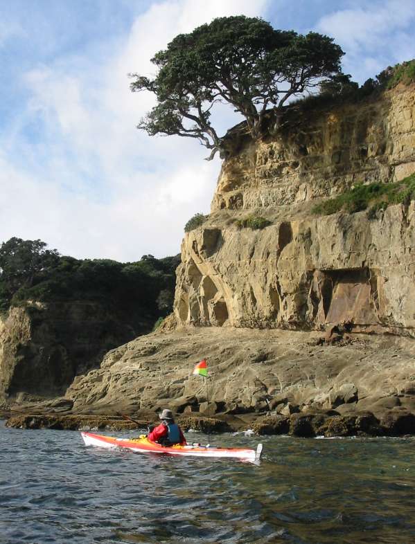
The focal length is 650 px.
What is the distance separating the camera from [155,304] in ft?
213

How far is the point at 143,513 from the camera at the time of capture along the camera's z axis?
1115 cm

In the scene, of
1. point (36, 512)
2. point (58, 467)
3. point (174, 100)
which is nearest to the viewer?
point (36, 512)

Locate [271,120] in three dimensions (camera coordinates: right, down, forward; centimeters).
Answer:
(382, -911, 3909)

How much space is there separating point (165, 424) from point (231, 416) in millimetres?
7056

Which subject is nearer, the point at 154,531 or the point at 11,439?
the point at 154,531

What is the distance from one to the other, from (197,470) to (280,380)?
486 inches

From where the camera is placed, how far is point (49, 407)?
35500mm

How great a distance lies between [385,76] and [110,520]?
30186 millimetres

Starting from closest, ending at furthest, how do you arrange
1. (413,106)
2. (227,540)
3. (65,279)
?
(227,540), (413,106), (65,279)

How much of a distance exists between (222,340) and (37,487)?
21400 mm

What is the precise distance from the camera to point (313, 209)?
34.0 meters

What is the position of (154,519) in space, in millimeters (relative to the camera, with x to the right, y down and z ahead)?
(-861, 4050, 10672)

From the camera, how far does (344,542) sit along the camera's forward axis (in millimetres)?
8977

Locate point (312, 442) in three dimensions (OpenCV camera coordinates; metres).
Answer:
(3.22, 5.26, 20.09)

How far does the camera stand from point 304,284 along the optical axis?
32.6m

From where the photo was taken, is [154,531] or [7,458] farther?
[7,458]

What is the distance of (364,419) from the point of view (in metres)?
21.3

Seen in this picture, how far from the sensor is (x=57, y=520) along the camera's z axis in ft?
35.6

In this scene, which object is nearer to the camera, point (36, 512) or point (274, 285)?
point (36, 512)

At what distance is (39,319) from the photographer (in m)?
55.2

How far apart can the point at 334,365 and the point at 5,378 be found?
33974 mm

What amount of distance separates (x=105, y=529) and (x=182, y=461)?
24.2 ft
